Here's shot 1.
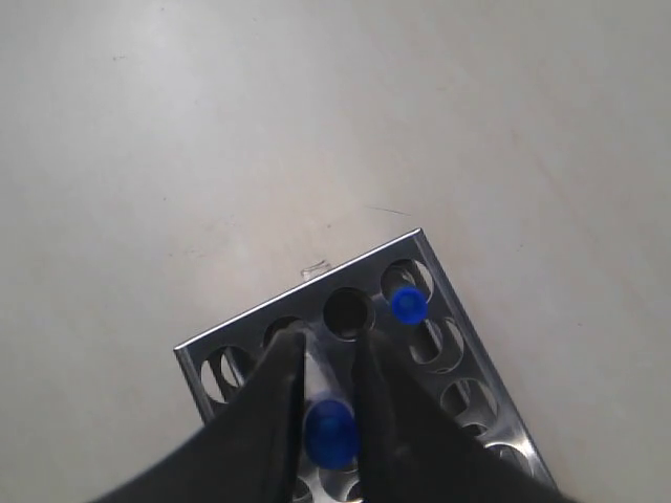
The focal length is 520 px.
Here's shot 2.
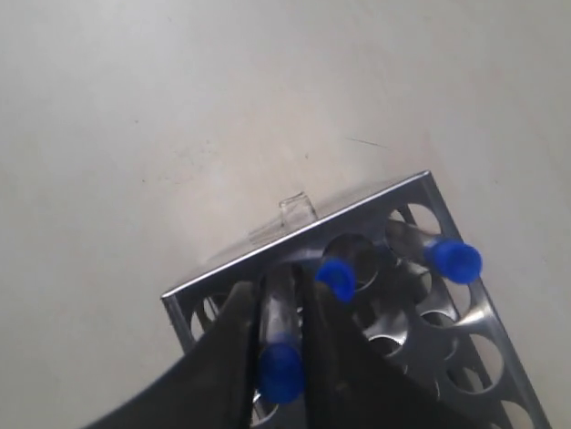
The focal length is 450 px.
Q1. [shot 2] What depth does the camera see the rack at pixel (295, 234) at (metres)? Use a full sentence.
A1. The z-distance from the camera to the rack at pixel (295, 234) is 0.164 metres.

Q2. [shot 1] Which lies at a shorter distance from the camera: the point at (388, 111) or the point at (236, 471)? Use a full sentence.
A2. Depth-wise, of the point at (388, 111) and the point at (236, 471), the nearer is the point at (236, 471).

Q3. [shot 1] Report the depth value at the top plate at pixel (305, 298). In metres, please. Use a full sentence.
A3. The image puts the top plate at pixel (305, 298) at a depth of 0.203 metres.

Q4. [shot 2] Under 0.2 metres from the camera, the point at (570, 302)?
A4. no

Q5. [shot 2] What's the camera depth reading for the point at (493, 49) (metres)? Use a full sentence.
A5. The image puts the point at (493, 49) at a depth of 0.258 metres.

